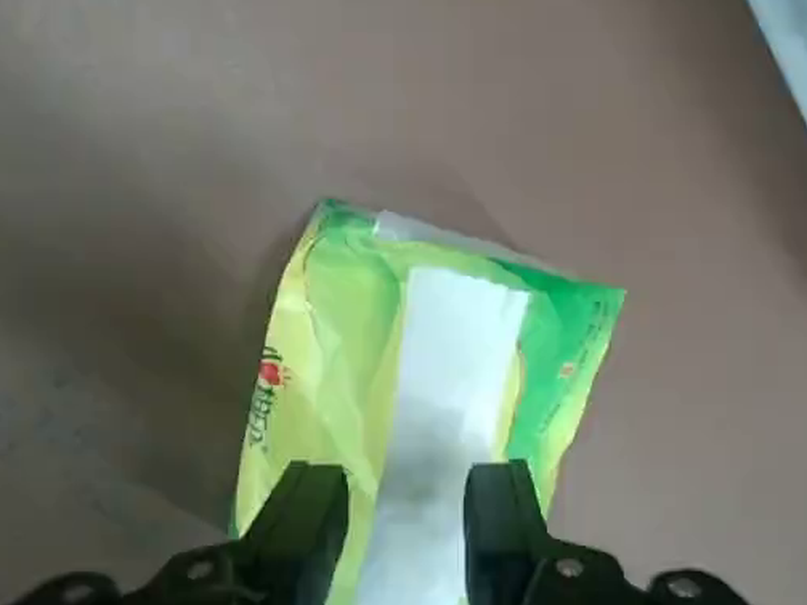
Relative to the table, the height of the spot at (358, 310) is 2.0 inches.
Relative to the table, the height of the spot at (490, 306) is 2.6 inches.
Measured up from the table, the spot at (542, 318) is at 2.4 inches.
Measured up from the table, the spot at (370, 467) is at 2.3 inches.
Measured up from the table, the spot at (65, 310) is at 0.0 inches.
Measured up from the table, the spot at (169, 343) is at 0.0 inches.
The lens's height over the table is 8.8 inches.
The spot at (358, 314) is 2.0 inches above the table.
